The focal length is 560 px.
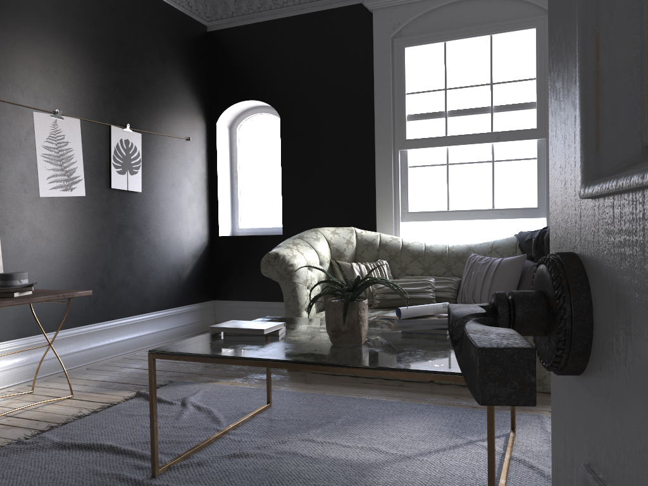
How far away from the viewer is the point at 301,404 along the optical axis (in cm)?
348

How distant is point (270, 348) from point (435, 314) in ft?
2.88

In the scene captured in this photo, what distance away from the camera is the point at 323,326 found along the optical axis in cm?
301

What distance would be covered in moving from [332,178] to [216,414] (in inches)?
130

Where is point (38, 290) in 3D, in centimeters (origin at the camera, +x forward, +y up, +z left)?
(387, -25, 197)

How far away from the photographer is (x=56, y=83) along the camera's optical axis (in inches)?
179

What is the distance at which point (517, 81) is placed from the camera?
17.0 feet

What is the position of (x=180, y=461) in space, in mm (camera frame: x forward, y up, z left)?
(2608, -961, 669)

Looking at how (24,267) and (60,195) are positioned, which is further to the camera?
(60,195)

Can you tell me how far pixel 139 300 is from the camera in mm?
5434

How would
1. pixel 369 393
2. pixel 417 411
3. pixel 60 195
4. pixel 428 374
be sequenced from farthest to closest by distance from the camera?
pixel 60 195
pixel 369 393
pixel 417 411
pixel 428 374

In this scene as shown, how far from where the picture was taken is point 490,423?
1.90 meters

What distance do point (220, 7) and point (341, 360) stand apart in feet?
17.9

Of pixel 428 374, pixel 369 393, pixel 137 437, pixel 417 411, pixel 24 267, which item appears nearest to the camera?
pixel 428 374

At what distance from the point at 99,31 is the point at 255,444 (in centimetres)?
400

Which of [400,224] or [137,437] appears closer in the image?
[137,437]

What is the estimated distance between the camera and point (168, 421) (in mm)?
3200

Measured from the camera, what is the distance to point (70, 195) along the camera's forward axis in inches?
184

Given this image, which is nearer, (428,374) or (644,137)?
(644,137)

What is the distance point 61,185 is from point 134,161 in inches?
35.7

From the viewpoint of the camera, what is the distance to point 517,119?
5201 mm

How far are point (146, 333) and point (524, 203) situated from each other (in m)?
3.83

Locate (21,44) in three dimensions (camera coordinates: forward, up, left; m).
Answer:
(4.25, 1.59, 2.29)
